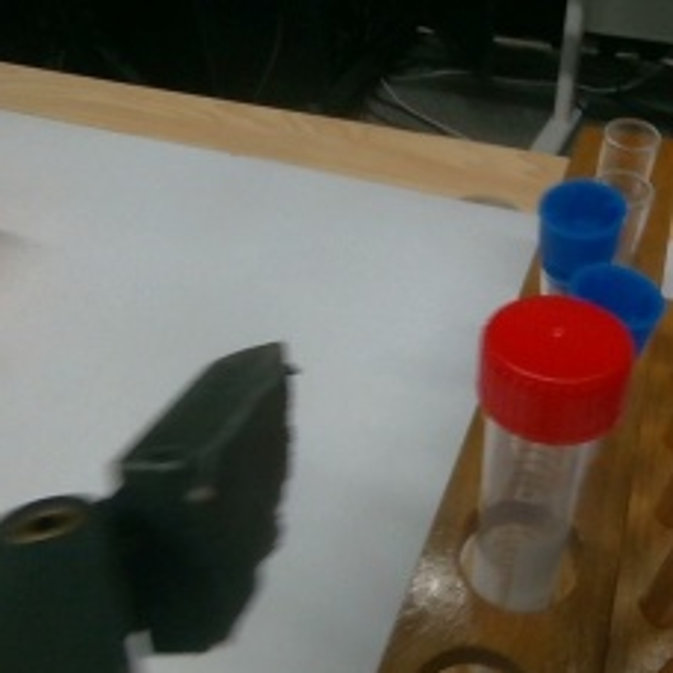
Q: If the red cap at (559, 349) were pushed directly toward the centre of the photo, which way would it move in the image, left or right?
A: left
Q: To set a cup down as far from the red cap at (559, 349) as possible, which side of the image should it go on, left or right?
A: left
